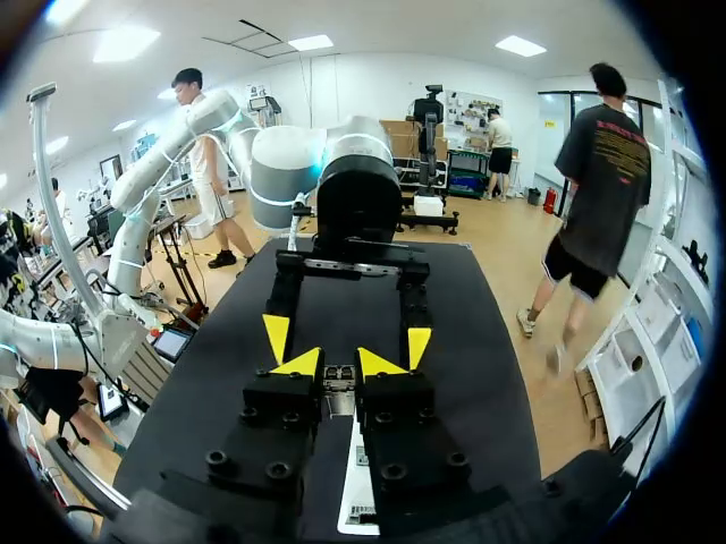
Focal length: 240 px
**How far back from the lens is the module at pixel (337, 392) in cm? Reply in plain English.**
Relative to the camera, the module at pixel (337, 392) sits at a depth of 9.9 cm.

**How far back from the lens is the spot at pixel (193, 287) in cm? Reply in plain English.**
Relative to the camera, the spot at pixel (193, 287) sits at a depth of 144.9 cm.

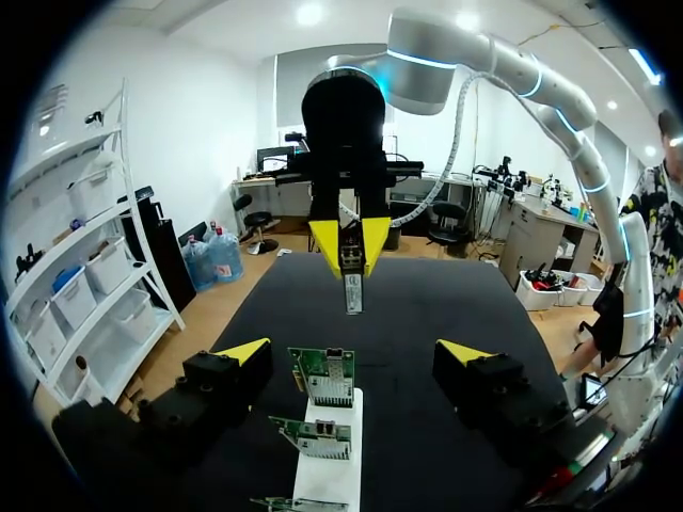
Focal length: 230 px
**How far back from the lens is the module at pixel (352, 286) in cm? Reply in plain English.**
Relative to the camera, the module at pixel (352, 286) sits at a depth of 15.8 cm.

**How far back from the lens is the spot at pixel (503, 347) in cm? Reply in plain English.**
Relative to the camera, the spot at pixel (503, 347) sits at a depth of 34.6 cm.

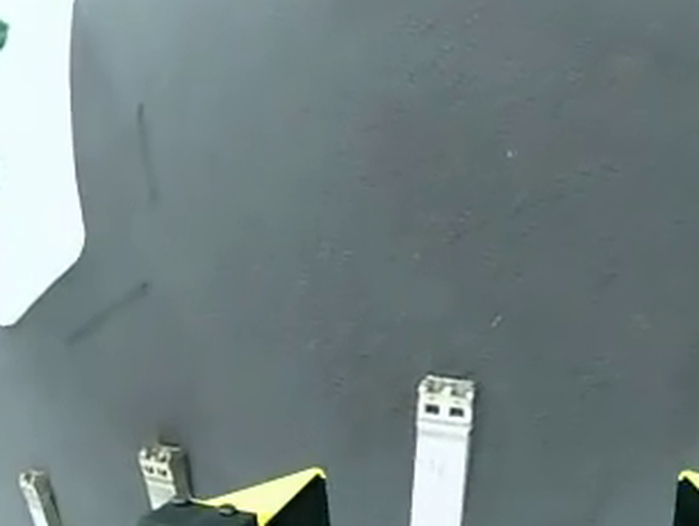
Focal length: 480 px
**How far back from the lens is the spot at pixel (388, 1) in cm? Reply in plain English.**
Relative to the camera, the spot at pixel (388, 1) sits at a depth of 14.2 cm.

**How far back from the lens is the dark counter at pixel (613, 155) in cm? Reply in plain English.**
Relative to the camera, the dark counter at pixel (613, 155) sits at a depth of 11.5 cm.

